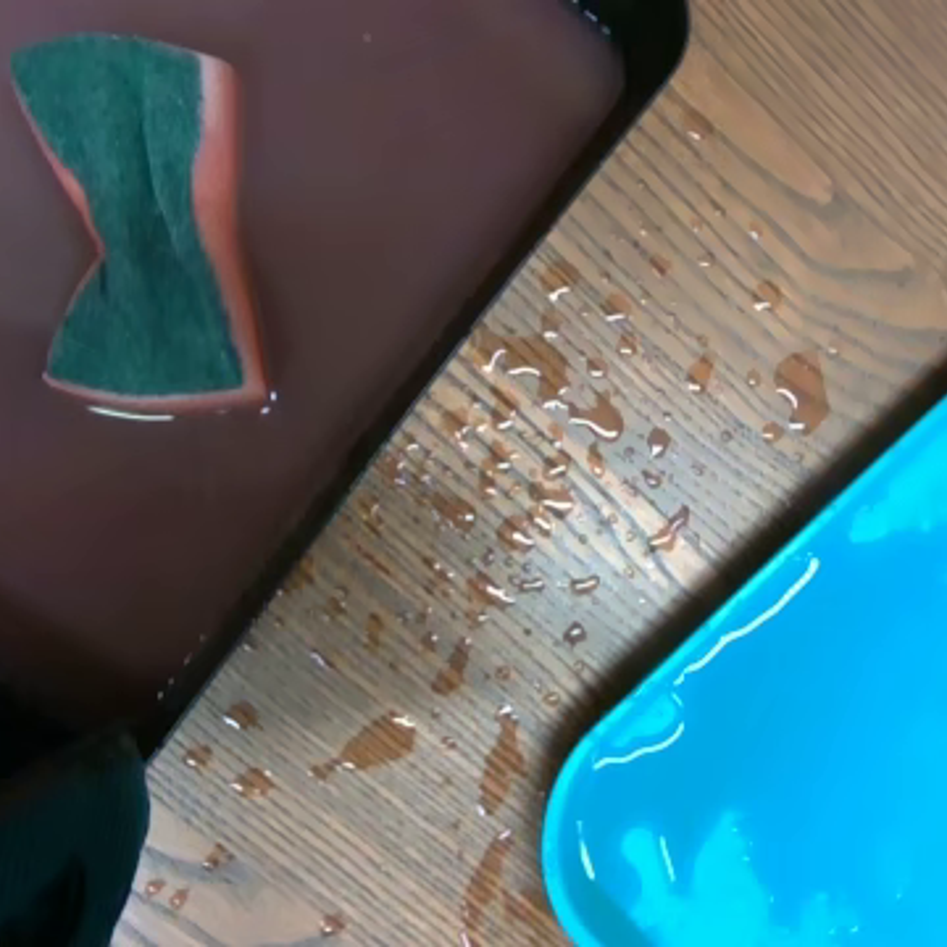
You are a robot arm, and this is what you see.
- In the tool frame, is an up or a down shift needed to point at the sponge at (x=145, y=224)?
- Up
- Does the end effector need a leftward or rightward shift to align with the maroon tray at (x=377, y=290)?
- Left
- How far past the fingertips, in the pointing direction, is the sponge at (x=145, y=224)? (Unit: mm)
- About 149 mm
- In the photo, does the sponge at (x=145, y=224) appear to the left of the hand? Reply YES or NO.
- YES
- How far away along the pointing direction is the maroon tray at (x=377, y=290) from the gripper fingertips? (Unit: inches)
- About 7 in
